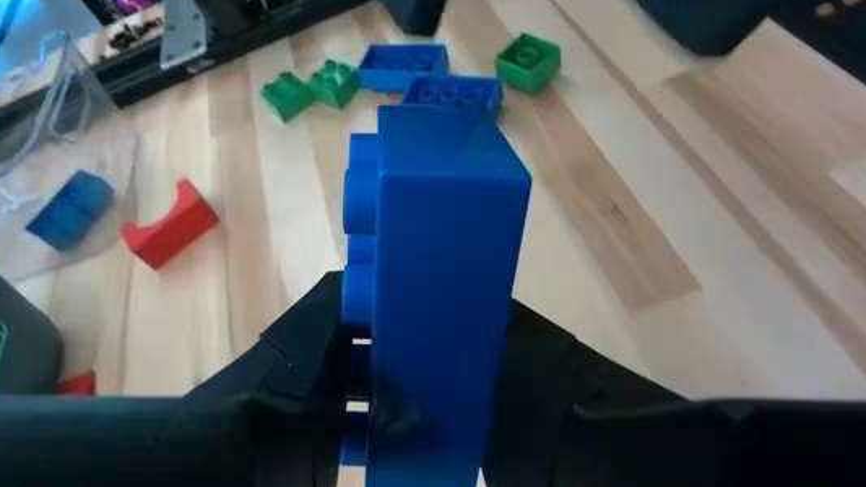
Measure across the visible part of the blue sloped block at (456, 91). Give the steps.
Real size ≈ 6.7 cm
Opposite edges: (410, 85), (501, 98)
Size in pixels = √((501 - 410)² + (98 - 85)²) = 92 px
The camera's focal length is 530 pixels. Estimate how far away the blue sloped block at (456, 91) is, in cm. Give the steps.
Distance = focal length × real size / size in pixels = 530 × 6.7 / 92 = 38.6 cm
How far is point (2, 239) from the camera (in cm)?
47.1
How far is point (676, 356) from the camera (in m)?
0.241
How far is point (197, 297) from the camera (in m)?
0.358
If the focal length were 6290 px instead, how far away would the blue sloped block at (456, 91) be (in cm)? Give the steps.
Distance = focal length × real size / size in pixels = 6290 × 6.7 / 92 = 458.1 cm
